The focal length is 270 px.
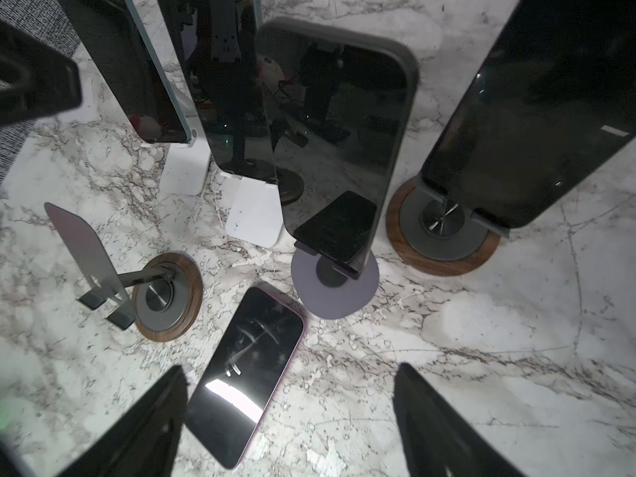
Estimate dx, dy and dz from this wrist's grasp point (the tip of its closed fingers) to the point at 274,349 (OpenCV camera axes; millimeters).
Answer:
(-33, 51, 161)

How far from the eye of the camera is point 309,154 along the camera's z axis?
0.453 feet

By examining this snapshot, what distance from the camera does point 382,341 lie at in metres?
0.252

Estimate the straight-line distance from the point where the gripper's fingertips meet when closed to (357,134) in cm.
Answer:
9.6

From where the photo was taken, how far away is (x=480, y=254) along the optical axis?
24.7cm

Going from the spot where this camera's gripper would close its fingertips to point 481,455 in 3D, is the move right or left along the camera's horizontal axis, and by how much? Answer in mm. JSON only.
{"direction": "right", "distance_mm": 45}

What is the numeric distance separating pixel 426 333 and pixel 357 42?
8.86 inches

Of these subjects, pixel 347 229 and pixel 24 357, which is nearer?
pixel 347 229

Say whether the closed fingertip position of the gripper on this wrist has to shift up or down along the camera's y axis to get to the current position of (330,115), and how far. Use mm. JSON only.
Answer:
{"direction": "up", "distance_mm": 98}

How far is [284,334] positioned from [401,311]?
111mm

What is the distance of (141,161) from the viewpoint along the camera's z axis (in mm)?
360

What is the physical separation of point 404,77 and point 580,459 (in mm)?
277

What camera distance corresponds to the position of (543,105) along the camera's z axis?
0.487 ft

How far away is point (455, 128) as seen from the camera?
6.92 inches

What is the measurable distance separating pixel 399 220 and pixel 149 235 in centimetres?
30.5

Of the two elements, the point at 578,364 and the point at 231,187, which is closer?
the point at 578,364

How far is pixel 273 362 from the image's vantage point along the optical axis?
0.255m

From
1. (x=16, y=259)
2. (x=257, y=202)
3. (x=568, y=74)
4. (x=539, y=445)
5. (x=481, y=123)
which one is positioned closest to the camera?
(x=568, y=74)

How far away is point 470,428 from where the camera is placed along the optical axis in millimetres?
72

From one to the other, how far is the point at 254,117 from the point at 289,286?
0.160 metres

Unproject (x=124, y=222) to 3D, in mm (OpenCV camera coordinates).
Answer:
(-267, -21, 341)

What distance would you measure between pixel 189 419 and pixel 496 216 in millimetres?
317

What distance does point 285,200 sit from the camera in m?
0.179

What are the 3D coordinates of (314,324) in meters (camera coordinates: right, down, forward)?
(-0.005, 0.079, 0.266)

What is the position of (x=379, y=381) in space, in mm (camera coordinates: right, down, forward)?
(52, 117, 245)

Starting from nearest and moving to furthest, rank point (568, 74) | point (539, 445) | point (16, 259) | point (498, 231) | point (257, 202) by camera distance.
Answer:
point (568, 74) → point (498, 231) → point (539, 445) → point (257, 202) → point (16, 259)

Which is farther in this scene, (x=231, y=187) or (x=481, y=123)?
(x=231, y=187)
